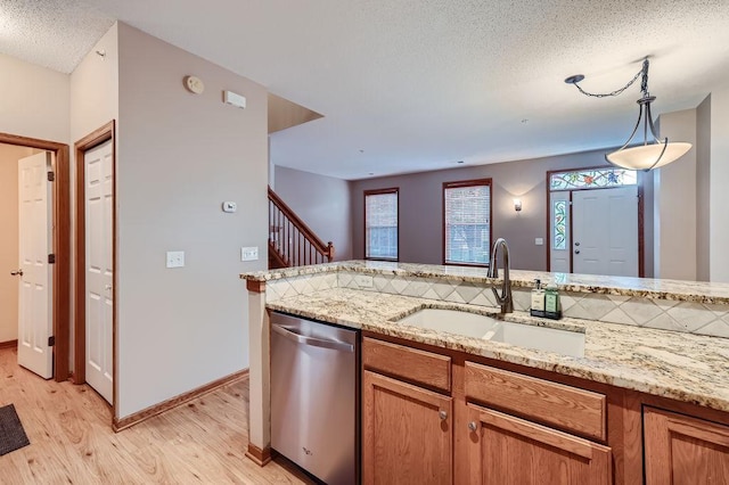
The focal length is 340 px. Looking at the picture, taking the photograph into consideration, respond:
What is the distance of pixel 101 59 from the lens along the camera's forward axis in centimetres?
243

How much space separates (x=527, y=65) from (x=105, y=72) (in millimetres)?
3197

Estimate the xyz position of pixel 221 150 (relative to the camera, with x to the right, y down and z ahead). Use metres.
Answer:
(-1.18, -0.76, 2.80)

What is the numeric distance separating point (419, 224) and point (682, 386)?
679 cm

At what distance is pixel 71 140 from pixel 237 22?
192cm

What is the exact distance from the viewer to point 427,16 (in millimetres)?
2168

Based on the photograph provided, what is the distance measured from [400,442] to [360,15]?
2.40m

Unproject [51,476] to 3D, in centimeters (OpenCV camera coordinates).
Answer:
(-169, 127, 183)

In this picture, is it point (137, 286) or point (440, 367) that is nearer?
point (440, 367)

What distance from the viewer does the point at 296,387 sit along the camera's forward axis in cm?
176

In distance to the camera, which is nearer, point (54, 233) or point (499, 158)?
point (54, 233)

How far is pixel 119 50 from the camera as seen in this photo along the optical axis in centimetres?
221

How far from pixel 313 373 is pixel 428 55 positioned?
2.42 meters

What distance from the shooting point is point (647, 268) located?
17.3 ft

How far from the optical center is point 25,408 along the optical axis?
8.21 ft

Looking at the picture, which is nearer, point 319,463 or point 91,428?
point 319,463

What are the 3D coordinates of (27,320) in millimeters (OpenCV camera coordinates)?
(-3192, 740, 3215)

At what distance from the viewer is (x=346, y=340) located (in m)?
1.55

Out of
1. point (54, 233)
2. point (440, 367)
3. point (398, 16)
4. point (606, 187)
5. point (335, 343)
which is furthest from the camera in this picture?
point (606, 187)

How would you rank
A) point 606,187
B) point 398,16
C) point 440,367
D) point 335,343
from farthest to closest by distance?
point 606,187, point 398,16, point 335,343, point 440,367

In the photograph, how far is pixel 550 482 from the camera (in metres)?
1.08

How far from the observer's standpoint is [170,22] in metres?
2.21

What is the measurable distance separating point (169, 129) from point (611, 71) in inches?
140
